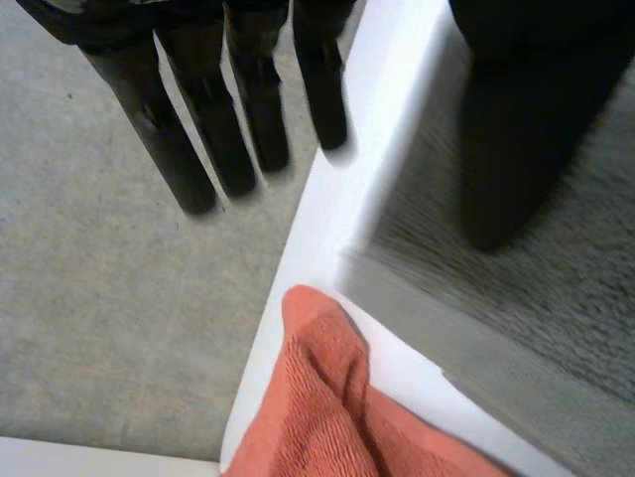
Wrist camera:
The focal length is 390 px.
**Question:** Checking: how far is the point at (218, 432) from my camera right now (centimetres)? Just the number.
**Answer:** 57.7

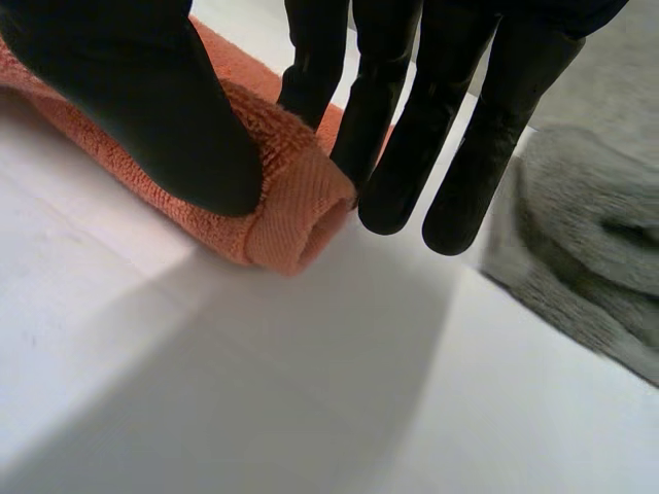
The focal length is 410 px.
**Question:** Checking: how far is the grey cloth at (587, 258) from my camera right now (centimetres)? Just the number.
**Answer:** 18.3

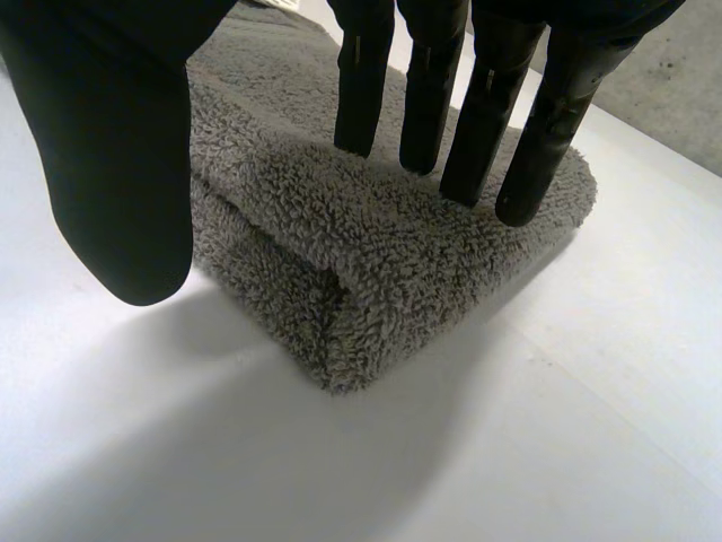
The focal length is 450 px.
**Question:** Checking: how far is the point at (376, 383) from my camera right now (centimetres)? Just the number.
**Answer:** 13.6

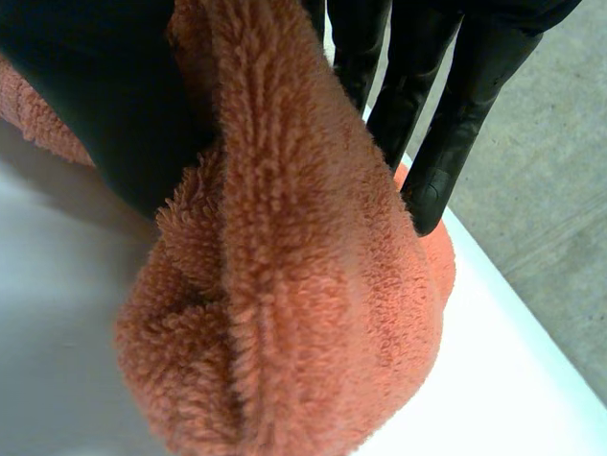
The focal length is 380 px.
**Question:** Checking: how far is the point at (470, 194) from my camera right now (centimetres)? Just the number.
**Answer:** 63.1

